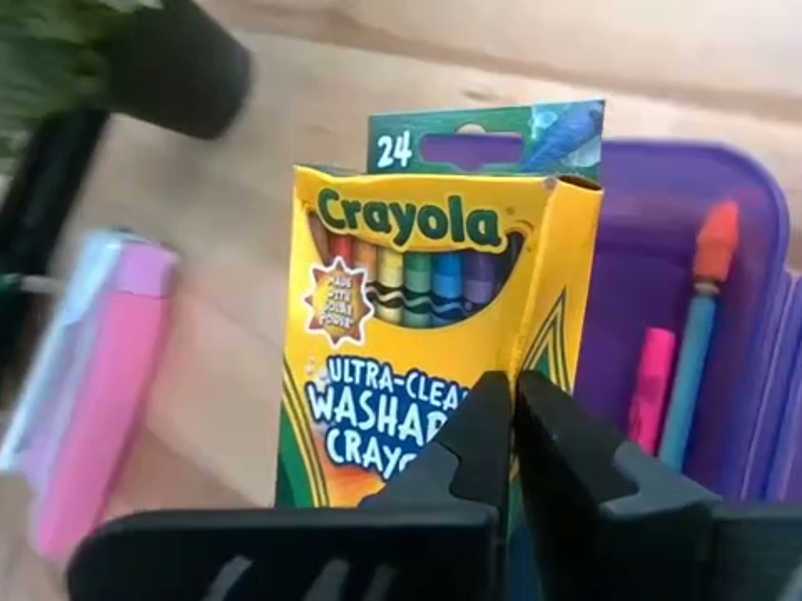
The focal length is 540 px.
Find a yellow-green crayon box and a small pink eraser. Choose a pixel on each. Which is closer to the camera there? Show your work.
Yellow-green crayon box: at (400, 334), depth: about 12.0 cm
Small pink eraser: at (660, 341), depth: about 16.9 cm
Depths: 12.0 < 16.9
Answer: yellow-green crayon box
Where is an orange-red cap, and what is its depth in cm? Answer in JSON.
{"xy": [719, 231], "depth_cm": 17.0}
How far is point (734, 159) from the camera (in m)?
0.17
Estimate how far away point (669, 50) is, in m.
0.20
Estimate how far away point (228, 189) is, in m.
0.31
